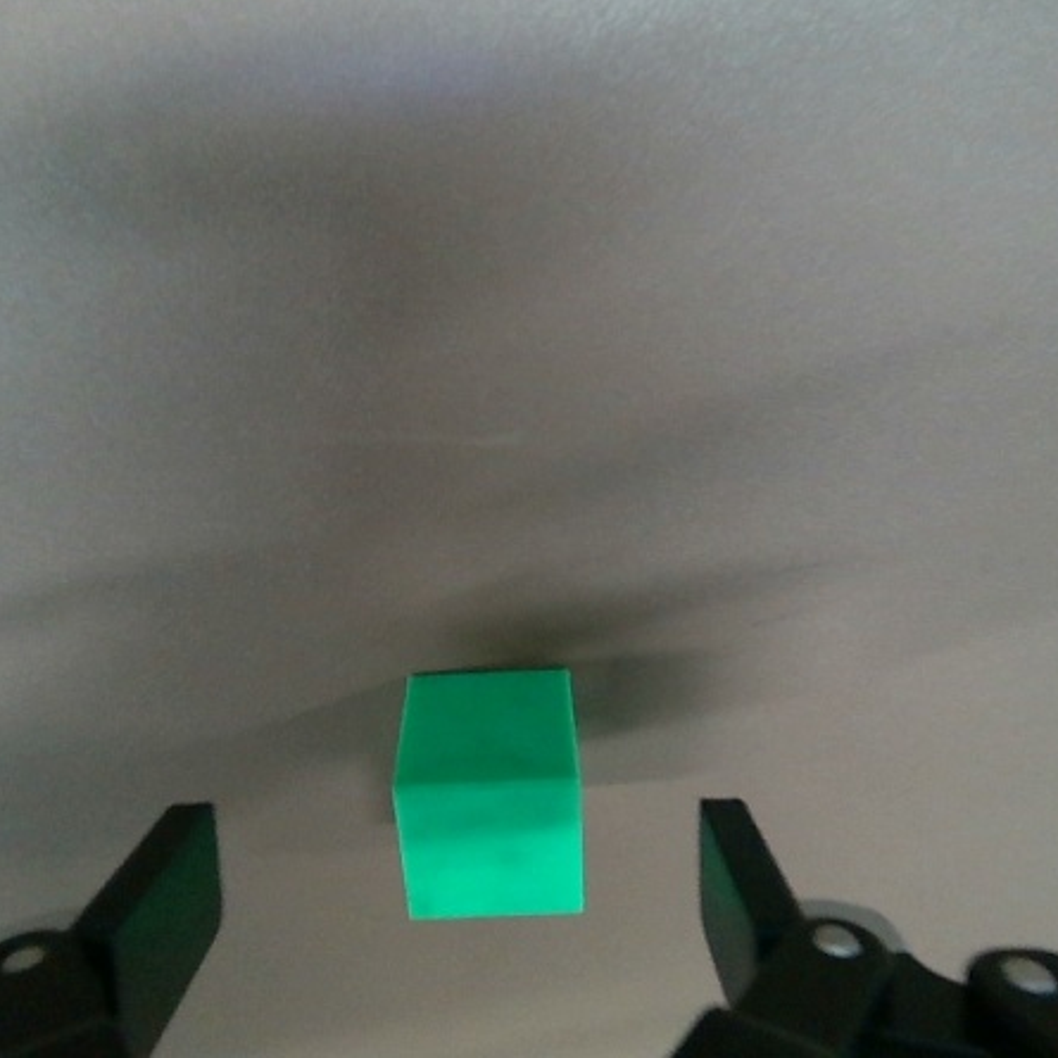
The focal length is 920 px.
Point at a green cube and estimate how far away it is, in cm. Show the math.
Location: (495, 790)
Opposite edges: (483, 671), (491, 916)
Span in pixels = √((491 - 483)² + (916 - 671)²) = 245 px
Physical span ≈ 4.9 cm
Distance = focal length · physical span / span in pixels = 920 · 4.9 / 245 = 18.4 cm
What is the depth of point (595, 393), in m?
0.175
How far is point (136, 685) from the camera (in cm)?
20.2
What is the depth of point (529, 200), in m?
0.159
